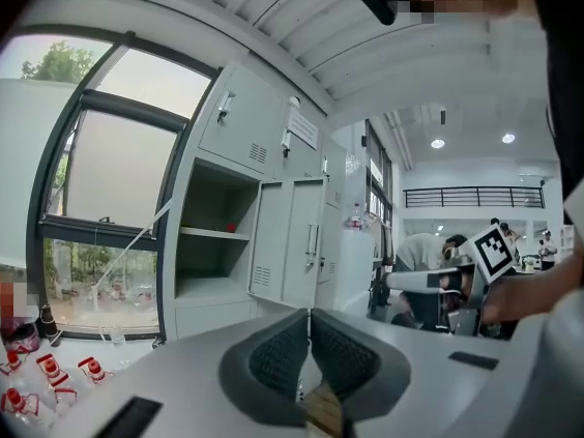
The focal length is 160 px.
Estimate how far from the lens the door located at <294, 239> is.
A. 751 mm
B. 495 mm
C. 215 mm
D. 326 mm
B
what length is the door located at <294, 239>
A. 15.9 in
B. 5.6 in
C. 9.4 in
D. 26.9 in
A
